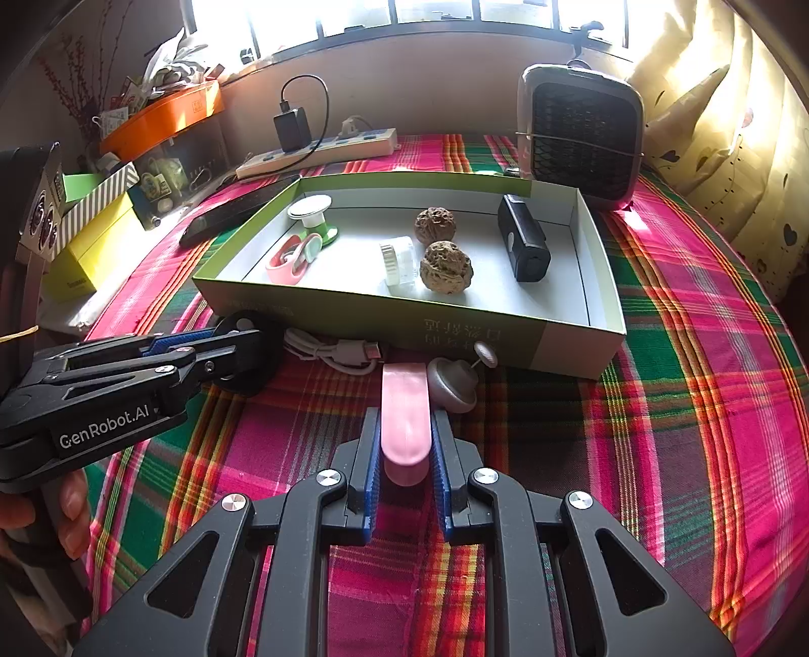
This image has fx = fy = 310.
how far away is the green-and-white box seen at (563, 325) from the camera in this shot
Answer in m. Roughly 0.111 m from the viewpoint.
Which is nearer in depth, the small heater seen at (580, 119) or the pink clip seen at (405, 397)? The pink clip sits closer.
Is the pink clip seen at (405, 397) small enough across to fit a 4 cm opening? yes
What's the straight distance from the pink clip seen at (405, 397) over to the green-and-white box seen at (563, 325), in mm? It's about 68 mm.
